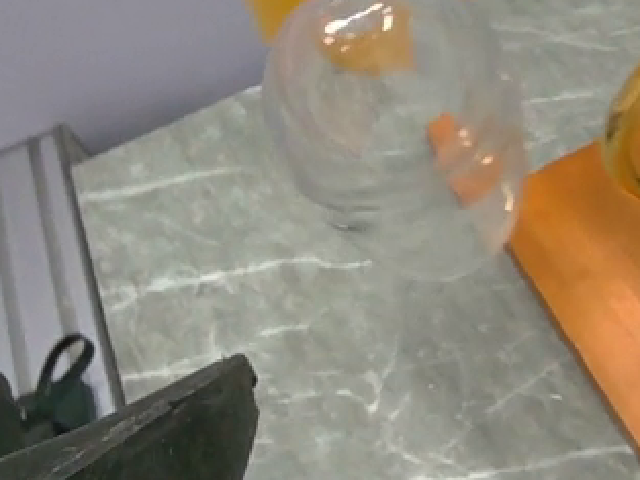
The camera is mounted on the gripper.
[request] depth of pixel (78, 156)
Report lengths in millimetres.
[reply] ~647 millimetres
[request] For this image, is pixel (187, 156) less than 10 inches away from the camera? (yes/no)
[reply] No
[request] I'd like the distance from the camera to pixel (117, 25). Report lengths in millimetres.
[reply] ~607 millimetres
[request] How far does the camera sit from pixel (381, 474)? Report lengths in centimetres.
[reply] ~43.2 centimetres
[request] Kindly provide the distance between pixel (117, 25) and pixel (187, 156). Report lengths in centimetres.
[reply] ~9.1 centimetres
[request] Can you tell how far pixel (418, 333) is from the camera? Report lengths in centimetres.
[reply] ~47.0 centimetres
